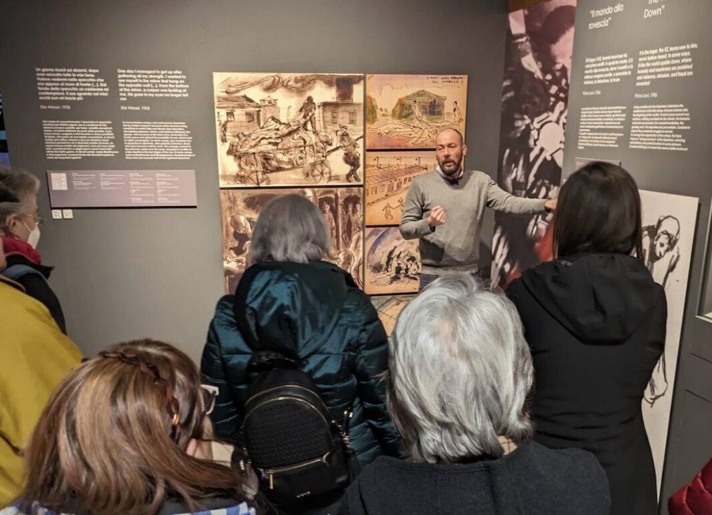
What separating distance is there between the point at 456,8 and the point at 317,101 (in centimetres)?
140

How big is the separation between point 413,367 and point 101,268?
3810mm

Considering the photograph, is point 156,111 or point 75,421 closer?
point 75,421

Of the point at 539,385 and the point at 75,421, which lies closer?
the point at 75,421

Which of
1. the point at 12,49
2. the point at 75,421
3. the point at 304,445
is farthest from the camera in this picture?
the point at 12,49

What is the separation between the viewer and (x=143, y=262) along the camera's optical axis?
4316 millimetres

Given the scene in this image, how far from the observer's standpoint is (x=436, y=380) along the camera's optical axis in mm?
1104

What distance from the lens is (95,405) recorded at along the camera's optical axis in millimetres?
1000

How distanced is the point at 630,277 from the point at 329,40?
323 cm

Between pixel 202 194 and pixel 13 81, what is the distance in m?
1.55

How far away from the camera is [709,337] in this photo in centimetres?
248

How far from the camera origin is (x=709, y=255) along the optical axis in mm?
2494

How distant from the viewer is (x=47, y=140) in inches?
156

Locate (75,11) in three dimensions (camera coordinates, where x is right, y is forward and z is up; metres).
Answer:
(-2.05, 3.84, 1.80)

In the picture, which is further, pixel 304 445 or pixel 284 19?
pixel 284 19

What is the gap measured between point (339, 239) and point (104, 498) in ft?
11.9

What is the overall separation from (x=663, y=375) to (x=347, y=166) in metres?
2.75

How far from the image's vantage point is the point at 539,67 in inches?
155

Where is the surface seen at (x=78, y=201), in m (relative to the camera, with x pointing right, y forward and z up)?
(-2.17, 4.09, 0.43)

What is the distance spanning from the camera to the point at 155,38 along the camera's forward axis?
3965 millimetres

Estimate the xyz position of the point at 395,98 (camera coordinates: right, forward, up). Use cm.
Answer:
(33, 437, 133)

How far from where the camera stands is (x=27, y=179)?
2861 mm

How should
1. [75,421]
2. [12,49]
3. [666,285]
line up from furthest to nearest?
[12,49] > [666,285] > [75,421]
